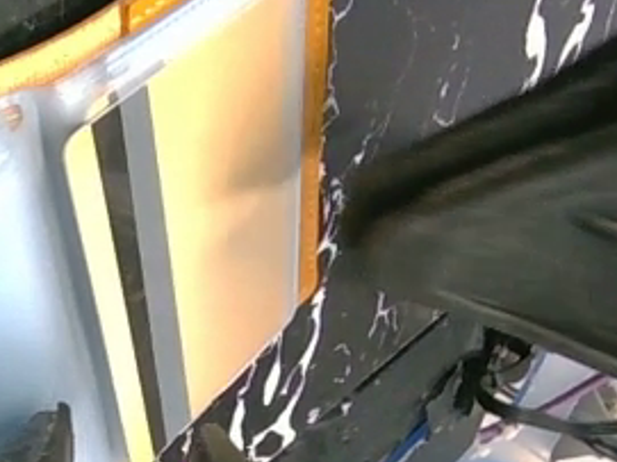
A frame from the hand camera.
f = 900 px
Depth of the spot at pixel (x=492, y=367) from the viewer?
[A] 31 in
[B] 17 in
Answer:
B
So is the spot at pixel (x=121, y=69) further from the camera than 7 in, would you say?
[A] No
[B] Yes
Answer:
A
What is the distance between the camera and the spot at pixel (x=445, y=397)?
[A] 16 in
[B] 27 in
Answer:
A
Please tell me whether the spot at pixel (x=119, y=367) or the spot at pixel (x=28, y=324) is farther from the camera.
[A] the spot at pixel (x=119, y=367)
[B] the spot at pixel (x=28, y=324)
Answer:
A
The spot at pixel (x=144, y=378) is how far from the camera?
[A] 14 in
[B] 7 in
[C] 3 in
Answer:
B
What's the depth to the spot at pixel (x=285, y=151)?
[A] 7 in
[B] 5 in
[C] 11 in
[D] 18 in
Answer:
A
